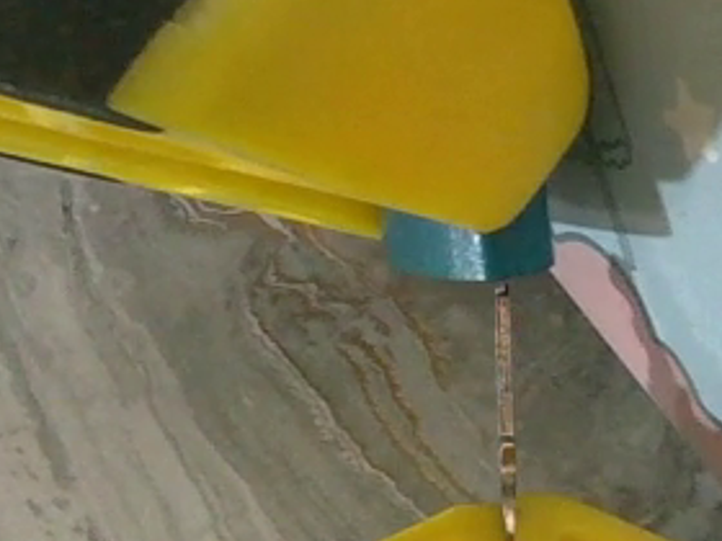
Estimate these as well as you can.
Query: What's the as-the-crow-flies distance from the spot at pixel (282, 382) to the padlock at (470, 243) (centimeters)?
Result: 7.5 centimetres
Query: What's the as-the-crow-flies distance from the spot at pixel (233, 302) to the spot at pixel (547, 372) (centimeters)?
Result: 5.3 centimetres
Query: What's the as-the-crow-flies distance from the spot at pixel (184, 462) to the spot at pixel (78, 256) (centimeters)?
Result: 4.4 centimetres
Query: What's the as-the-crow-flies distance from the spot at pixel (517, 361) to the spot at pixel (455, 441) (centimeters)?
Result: 1.5 centimetres
